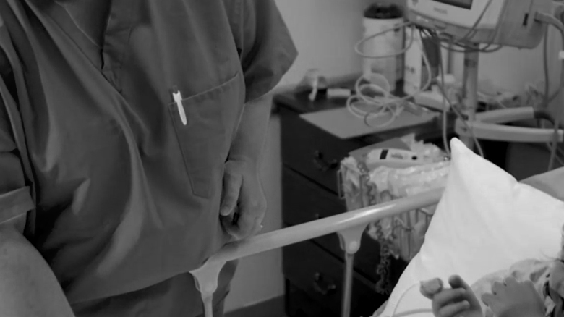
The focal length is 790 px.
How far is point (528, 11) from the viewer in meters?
1.81

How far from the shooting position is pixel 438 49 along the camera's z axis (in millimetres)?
2407

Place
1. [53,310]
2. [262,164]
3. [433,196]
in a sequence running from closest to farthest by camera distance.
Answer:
[53,310] → [433,196] → [262,164]

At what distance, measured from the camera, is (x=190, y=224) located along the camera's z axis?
44.0 inches

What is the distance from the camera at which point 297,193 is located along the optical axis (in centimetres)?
246

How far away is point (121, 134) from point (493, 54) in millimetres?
1605

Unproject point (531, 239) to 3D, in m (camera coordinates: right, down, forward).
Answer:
(0.42, 0.14, 1.35)

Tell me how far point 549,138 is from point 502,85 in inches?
15.7

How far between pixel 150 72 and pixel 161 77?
17mm

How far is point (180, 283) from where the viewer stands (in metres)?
1.26

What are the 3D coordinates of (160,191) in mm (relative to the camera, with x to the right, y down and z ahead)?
(-166, 45, 1090)

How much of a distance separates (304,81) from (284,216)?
1.46 feet

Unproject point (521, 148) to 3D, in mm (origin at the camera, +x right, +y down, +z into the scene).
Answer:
(666, -27, 2203)

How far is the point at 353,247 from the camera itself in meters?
1.46

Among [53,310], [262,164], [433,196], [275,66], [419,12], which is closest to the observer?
[53,310]

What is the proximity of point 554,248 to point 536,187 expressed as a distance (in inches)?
8.0

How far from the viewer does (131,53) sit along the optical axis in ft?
3.38

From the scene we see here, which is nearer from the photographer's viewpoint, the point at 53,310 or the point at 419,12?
the point at 53,310

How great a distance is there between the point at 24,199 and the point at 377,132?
1.32 metres

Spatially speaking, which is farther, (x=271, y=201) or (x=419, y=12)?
(x=271, y=201)

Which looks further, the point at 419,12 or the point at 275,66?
the point at 419,12

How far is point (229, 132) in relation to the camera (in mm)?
1157

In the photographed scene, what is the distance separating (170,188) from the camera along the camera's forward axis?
1094 mm
